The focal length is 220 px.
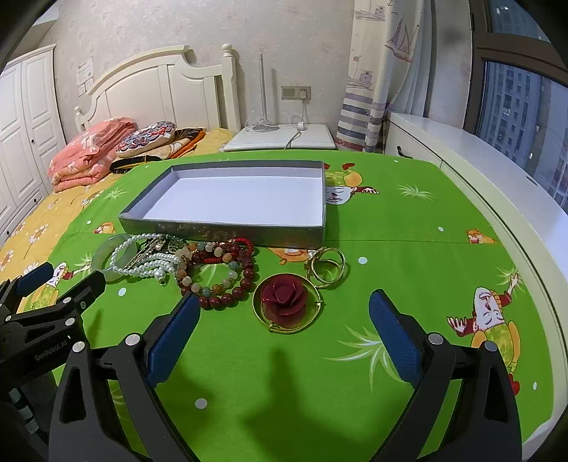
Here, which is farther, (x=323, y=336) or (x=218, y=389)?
(x=323, y=336)

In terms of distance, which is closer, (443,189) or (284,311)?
(284,311)

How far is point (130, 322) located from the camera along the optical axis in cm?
17.2

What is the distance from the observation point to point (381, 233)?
0.841ft

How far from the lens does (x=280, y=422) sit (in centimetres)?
11.5

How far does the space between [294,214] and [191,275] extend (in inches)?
5.90

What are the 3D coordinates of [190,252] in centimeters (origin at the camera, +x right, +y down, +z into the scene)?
(-10.5, 1.9, 22.5)

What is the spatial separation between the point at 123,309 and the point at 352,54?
1.188m

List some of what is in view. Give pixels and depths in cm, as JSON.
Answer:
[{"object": "grey tray", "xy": [219, 232], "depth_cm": 24.2}, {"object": "red rose brooch", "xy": [285, 300], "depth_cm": 17.3}]

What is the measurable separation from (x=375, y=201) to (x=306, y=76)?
3.722 ft

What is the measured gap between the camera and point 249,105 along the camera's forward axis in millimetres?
1169

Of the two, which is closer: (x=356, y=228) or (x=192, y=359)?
(x=192, y=359)

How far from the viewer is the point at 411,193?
1.077 feet

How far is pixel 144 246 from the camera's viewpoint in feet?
0.784

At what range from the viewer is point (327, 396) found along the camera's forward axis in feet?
0.424

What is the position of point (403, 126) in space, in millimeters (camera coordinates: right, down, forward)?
(392, -363, 590)

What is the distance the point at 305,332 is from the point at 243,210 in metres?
0.188

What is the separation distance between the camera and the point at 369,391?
12.7 centimetres
